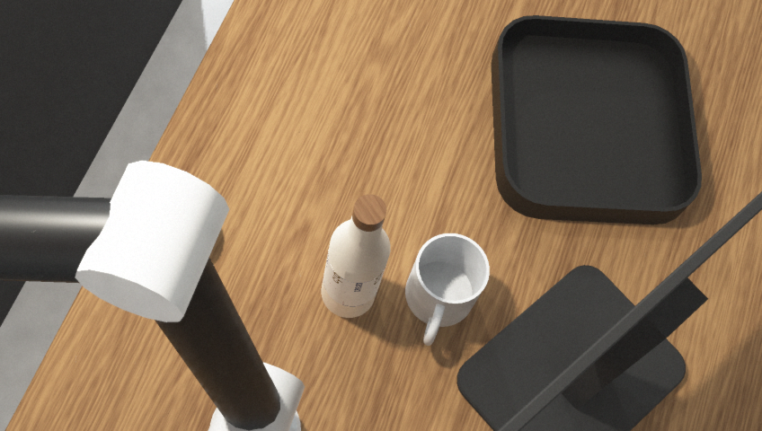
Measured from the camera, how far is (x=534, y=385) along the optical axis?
3.763 feet

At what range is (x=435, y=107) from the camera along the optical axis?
4.195 ft

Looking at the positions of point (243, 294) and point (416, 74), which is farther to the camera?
point (416, 74)

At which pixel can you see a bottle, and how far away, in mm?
(357, 259), 1021 mm

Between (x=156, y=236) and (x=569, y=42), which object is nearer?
(x=156, y=236)

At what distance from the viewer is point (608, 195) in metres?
1.255

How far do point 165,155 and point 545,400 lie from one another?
718 millimetres

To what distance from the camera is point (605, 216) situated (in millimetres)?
1229

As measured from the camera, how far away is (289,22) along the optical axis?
51.25 inches

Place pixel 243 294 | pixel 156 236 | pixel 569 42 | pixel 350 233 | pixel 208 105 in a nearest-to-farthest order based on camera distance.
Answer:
pixel 156 236 < pixel 350 233 < pixel 243 294 < pixel 208 105 < pixel 569 42

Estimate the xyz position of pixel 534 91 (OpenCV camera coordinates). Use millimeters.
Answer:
(187, -152, 1300)

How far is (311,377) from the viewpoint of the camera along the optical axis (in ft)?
3.716

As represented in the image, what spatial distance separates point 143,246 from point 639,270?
0.745m

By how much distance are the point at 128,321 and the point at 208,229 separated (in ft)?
1.709

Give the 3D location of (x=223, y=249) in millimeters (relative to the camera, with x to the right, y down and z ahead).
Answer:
(-174, 37, 1178)

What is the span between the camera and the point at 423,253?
1140mm

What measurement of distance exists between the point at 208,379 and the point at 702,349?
61.9 centimetres

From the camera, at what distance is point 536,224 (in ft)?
4.047
